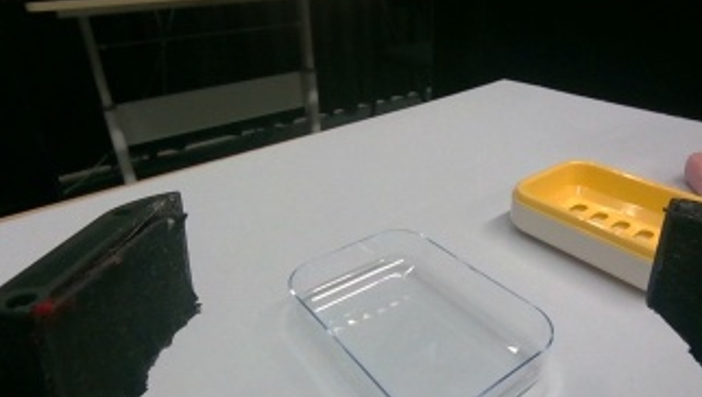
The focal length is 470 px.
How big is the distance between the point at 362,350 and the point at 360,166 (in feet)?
0.838

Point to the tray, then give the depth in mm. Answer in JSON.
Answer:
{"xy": [419, 332], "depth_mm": 272}

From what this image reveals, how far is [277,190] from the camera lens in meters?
0.449

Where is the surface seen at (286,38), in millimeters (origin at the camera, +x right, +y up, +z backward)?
(-321, 809, -2391)

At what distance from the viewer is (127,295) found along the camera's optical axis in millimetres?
75

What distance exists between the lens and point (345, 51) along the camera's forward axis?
8.356 ft

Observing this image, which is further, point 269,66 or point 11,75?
point 269,66

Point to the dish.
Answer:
[594,221]

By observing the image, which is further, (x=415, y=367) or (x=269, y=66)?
(x=269, y=66)

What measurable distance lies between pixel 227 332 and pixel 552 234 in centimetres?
22.4

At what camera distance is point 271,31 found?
2.312 m

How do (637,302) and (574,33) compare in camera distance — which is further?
(574,33)

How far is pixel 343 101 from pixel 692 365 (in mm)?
2515

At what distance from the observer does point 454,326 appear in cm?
27.4

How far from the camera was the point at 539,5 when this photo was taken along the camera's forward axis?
45.66 inches

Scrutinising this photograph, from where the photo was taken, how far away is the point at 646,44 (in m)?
0.881

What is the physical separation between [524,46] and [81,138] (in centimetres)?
183.1

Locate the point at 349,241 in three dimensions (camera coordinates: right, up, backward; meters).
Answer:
(0.000, -0.033, -0.363)

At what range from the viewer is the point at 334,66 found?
8.402 ft
